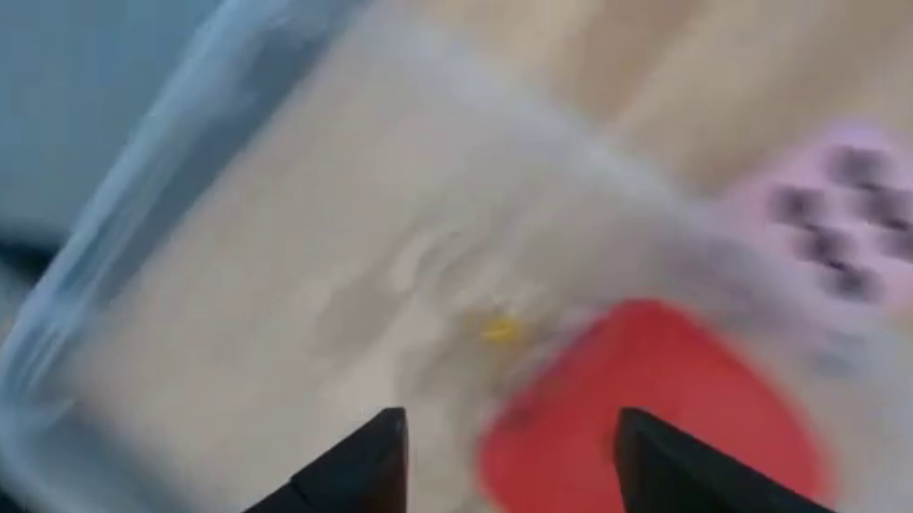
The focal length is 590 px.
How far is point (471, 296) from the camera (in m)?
0.322
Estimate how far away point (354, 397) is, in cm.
32.5
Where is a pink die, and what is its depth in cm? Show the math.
Position in the image: (843, 211)
Edge pixels: (803, 143), (901, 311)
Size in pixels = √((901 - 803)² + (311 - 143)²) = 194 px
True size ≈ 10.6 cm
Distance from the camera = focal length · true size / size in pixels = 590 · 10.6 / 194 = 32.2 cm
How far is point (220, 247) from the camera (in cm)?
32.6
